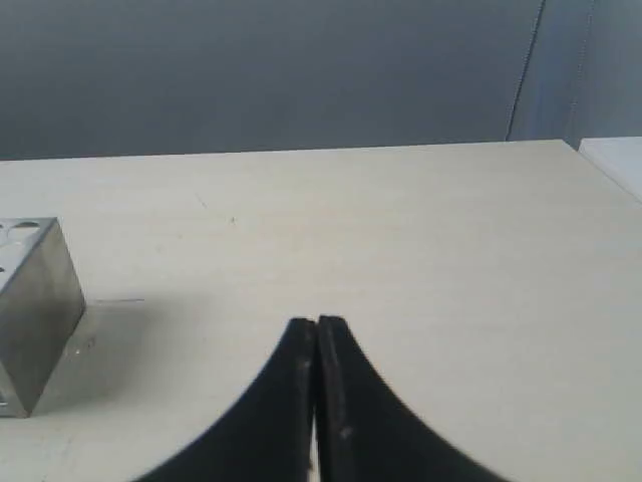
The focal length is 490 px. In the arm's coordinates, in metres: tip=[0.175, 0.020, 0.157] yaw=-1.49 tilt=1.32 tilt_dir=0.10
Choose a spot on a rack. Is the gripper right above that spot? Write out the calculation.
Rack: pixel (35, 312)
Going straight down, the gripper lands: below the picture
Error right in the picture: about -0.193 m
Error up in the picture: about 0.160 m
Picture right, in the arm's axes = (cos(yaw), sin(yaw)) = (cos(-1.49), sin(-1.49)) = (0.081, -0.997)
Picture up, in the arm's axes = (-sin(yaw), cos(yaw)) = (0.997, 0.081)
Move = error right * picture right + error up * picture up = -0.193 * (0.081, -0.997) + 0.160 * (0.997, 0.081) = (0.144, 0.205) m
New position = tip + move = (0.175, 0.020) + (0.144, 0.205) = (0.319, 0.225) m
Length of the move = sqrt(0.144^2 + 0.205^2) = 0.251 m
Lined up (within 0.02 m)? 0.251 >= 0.02, so no
